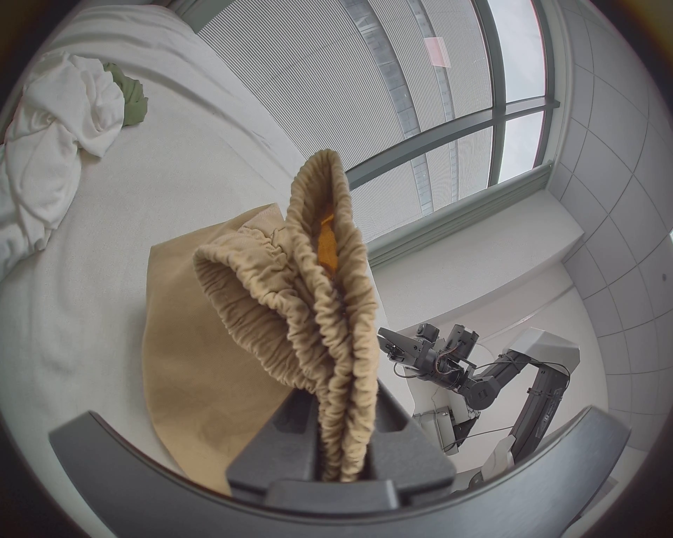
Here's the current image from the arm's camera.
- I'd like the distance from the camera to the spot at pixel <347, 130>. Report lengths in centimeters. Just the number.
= 101.5
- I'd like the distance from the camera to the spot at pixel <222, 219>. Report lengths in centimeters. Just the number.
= 25.1
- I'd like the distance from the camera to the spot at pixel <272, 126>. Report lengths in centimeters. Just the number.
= 63.8
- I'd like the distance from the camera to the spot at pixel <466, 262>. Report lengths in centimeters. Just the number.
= 166.6
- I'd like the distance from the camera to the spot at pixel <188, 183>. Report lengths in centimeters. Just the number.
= 20.5
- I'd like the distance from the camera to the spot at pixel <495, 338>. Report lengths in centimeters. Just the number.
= 180.0
